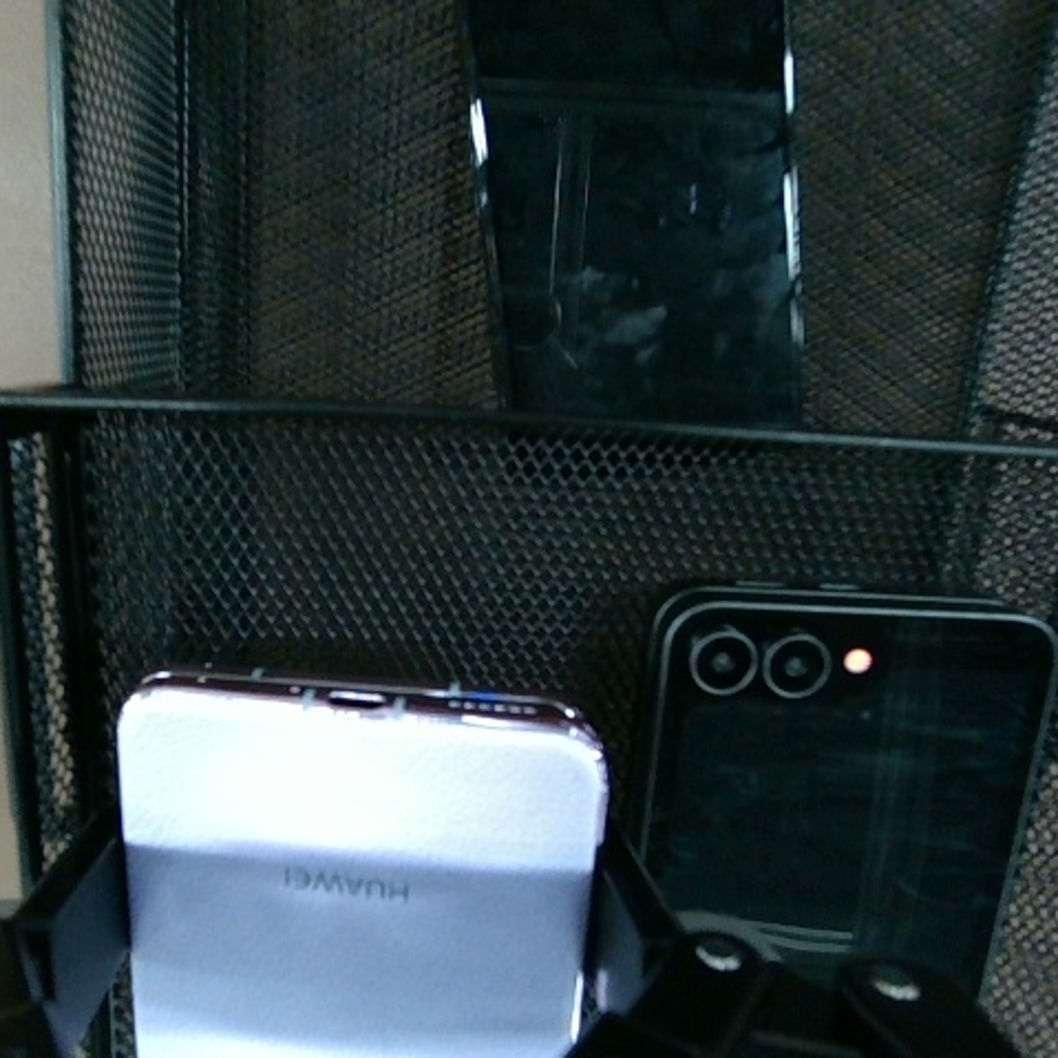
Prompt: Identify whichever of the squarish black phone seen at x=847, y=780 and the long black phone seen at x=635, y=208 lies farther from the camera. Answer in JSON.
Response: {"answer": "long black phone"}

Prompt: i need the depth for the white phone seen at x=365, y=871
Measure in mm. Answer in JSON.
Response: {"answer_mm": 135}

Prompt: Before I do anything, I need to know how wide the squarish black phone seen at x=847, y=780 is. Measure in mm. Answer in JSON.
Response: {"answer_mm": 72}

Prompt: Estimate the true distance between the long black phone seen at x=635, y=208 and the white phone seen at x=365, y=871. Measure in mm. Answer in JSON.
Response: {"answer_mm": 147}

